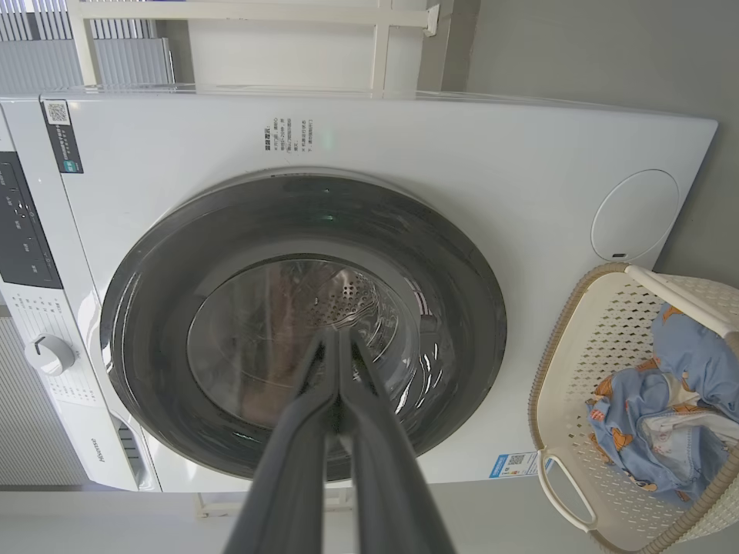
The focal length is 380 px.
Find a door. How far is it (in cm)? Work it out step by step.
Location: (158, 307)
Opposite edges: (110, 347), (501, 292)
Size in pixels = √((501 − 110)² + (347 − 292)²) = 395 px
Real size ≈ 41.9 cm
Depth = focal length × real size ÷ size in pixels = 380 × 41.9 ÷ 395 = 40.3 cm
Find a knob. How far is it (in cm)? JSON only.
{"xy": [50, 354], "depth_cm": 45.2}
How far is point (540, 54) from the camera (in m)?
0.670
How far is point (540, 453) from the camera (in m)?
0.480
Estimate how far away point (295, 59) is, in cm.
107.8
